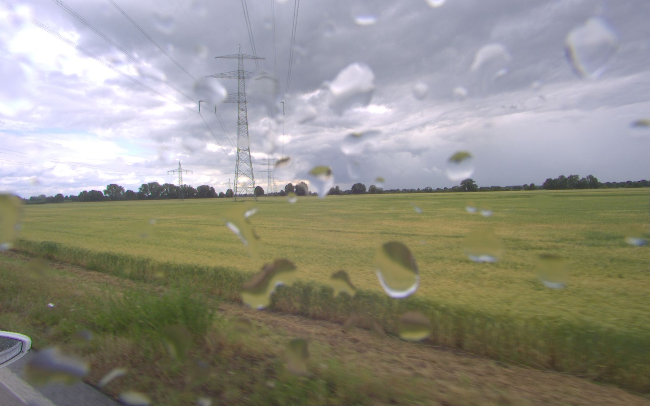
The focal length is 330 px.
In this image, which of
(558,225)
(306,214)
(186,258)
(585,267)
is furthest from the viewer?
(306,214)

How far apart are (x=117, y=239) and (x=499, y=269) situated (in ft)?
57.5

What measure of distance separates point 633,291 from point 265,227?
20.3m

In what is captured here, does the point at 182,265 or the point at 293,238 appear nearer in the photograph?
the point at 182,265

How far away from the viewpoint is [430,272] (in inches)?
347

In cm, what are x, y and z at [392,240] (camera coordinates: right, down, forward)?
(319, 145, 1587)

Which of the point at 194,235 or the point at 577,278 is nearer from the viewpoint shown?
the point at 577,278

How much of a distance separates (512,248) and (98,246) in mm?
17181

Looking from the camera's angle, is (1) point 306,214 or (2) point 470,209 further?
(2) point 470,209

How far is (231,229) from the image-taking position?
76.2 ft

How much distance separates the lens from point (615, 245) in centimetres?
1394

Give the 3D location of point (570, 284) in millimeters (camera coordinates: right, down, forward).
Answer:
(5411, 1603, 7339)

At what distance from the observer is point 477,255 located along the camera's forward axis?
11.4 m

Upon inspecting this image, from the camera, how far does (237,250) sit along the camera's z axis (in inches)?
506

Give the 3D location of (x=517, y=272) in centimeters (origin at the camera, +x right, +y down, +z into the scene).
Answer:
(512, 163, 885)

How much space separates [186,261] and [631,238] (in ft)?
63.7

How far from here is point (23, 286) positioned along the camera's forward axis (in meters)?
6.80

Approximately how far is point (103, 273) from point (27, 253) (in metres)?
7.78

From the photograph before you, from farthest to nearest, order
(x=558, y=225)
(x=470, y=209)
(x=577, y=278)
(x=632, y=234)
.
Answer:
(x=470, y=209), (x=558, y=225), (x=632, y=234), (x=577, y=278)

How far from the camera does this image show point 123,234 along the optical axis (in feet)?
64.9

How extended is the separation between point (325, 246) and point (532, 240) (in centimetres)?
990

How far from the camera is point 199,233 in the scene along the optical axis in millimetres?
20385

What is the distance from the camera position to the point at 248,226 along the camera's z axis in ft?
81.7
